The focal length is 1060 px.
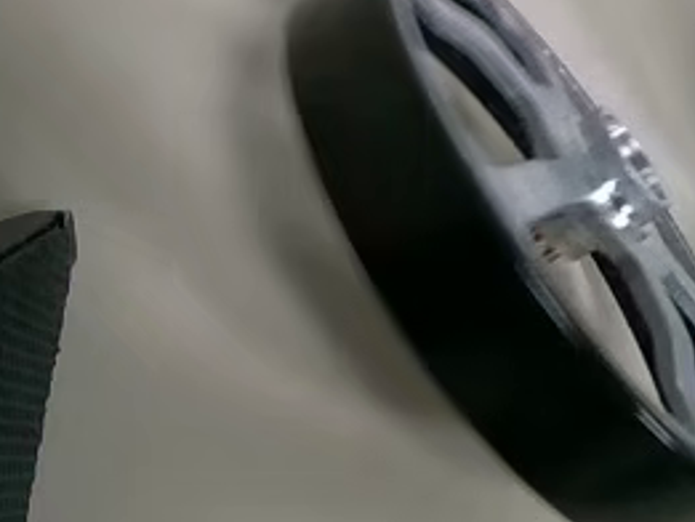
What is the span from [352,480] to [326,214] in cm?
3.4

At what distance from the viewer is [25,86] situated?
108 mm

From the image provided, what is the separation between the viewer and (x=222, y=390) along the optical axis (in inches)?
4.42

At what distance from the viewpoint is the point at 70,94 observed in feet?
0.367

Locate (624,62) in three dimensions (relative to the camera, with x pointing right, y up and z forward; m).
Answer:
(0.058, 0.042, 0.214)

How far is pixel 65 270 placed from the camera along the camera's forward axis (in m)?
0.098

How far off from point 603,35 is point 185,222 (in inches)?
4.93

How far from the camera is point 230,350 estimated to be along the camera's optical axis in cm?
11.5

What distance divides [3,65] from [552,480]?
74 millimetres

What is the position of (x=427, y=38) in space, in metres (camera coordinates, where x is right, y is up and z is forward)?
(0.010, 0.028, 0.128)

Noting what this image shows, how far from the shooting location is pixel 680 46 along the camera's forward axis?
0.767 ft

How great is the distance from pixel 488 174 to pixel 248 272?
3.0 cm

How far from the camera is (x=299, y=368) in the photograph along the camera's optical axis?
12.1 centimetres

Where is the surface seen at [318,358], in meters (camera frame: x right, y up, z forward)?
(-0.003, -0.011, 0.124)

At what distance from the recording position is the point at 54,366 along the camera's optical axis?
9.4cm

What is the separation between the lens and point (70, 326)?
10.3 cm

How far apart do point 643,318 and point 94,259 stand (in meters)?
0.070
